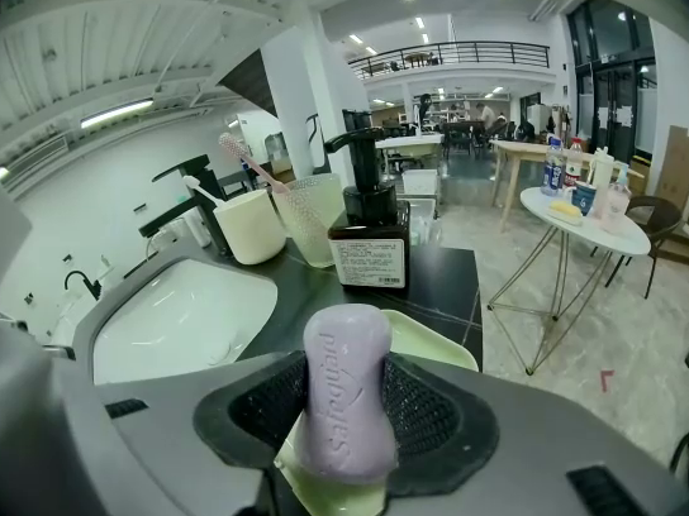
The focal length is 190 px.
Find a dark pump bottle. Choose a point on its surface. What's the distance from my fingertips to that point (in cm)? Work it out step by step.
Where the fingertips would meet: at (334, 349), depth ≈ 10.7 cm
Dark pump bottle: at (370, 238), depth ≈ 15.0 cm
Ahead = object depth - fingertip depth = 15.0 - 10.7 = 4.3 cm
Right of the fingertips ≈ 2.6 cm
Down from the fingertips ≈ -7.0 cm
Distance = sqrt(ahead^2 + right^2 + down^2) = sqrt(4.3^2 + 2.6^2 + (-7.0)^2) = 8.6 cm
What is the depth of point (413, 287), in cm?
17.7
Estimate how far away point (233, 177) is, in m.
2.529
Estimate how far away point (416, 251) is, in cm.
22.3
